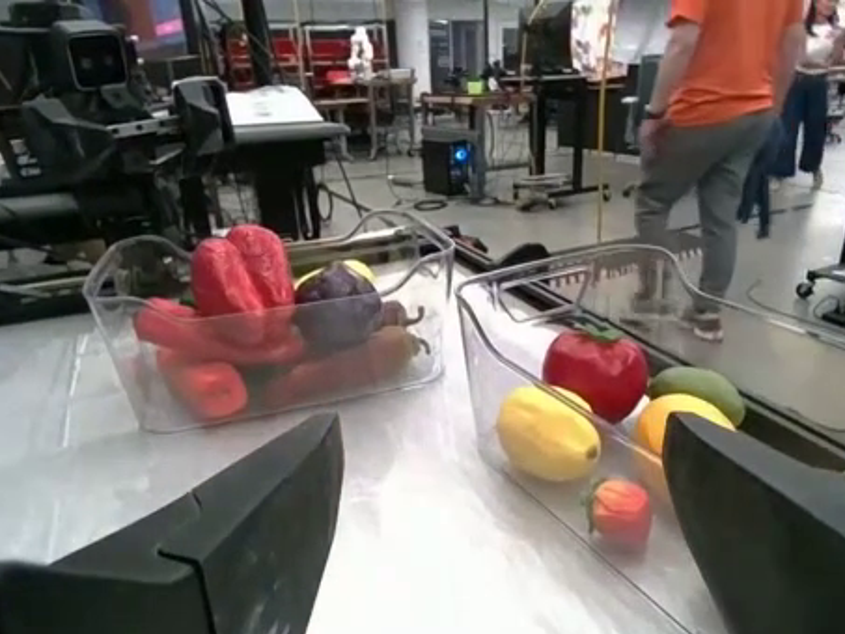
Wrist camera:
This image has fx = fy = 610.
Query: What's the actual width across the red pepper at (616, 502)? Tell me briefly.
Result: Side to side, the width of the red pepper at (616, 502) is about 33 mm.
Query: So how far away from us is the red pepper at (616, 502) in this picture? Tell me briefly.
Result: From the viewpoint of this photo, the red pepper at (616, 502) is 321 mm away.
